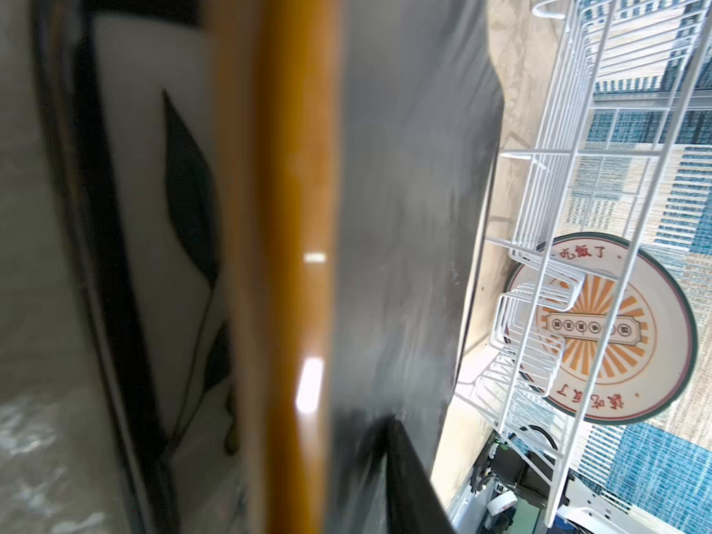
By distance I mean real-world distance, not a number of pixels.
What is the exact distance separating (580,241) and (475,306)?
0.151 m

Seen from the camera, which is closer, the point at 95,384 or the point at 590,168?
the point at 95,384

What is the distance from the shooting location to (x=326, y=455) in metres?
0.121

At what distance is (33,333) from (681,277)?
104.5 centimetres

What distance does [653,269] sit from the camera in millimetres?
313

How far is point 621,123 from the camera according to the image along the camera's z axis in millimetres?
761

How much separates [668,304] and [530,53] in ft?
0.858

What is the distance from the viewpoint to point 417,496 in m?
0.069

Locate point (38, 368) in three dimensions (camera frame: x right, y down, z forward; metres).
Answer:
(-0.078, 0.023, 0.076)

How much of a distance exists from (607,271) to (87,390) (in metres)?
0.441

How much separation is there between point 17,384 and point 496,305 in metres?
0.449

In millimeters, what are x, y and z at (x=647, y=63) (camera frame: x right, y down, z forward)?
(555, -361, 592)

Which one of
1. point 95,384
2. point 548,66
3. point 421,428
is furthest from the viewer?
point 548,66

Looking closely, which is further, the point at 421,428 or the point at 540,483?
the point at 540,483

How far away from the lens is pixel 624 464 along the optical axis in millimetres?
827

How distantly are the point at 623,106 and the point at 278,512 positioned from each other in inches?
39.89

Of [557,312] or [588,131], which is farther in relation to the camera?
[588,131]

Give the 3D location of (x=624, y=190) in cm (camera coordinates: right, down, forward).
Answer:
(65.9, -17.6, 77.0)

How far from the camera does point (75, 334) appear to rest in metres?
0.080

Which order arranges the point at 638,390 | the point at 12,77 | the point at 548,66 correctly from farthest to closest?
the point at 548,66 → the point at 638,390 → the point at 12,77

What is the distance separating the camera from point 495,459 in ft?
2.264

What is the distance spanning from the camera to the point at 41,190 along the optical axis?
68mm

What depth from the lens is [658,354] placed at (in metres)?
0.314
